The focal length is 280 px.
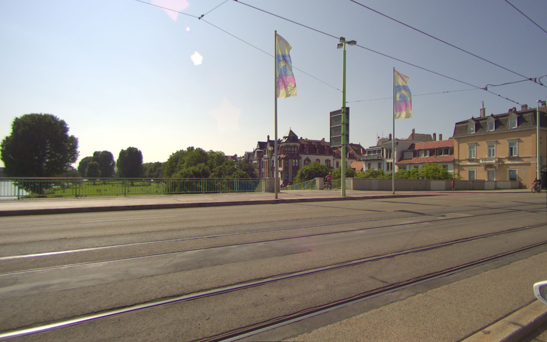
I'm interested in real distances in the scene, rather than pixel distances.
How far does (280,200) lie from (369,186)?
14.2 metres

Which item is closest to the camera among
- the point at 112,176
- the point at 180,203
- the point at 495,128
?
the point at 180,203

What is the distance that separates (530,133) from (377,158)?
2843 cm

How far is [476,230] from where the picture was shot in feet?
24.1

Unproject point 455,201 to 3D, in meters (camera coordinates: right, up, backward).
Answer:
(10.40, -1.58, -16.22)

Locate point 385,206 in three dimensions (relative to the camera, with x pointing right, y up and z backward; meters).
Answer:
(5.17, -1.52, -13.18)

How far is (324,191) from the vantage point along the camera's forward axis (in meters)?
21.4

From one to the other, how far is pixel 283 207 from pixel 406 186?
21.8m

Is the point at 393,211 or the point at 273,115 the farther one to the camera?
the point at 273,115

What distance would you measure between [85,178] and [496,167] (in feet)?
168

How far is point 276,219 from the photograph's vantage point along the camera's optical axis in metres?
8.56

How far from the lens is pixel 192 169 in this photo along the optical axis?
41.1 m

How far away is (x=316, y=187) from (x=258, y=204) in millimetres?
13097

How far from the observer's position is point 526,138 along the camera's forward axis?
38728 mm

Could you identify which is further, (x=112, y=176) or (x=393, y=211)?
(x=112, y=176)

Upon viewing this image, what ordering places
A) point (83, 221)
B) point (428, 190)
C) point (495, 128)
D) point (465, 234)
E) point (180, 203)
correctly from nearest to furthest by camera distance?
point (465, 234)
point (83, 221)
point (180, 203)
point (428, 190)
point (495, 128)

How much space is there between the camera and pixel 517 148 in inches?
1564

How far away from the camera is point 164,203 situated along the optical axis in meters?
13.3

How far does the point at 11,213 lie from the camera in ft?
34.6

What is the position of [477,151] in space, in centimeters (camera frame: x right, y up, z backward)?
(3212, 323, -4453)

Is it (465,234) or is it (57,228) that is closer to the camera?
(465,234)

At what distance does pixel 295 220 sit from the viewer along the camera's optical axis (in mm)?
8472

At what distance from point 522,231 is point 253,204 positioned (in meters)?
10.1
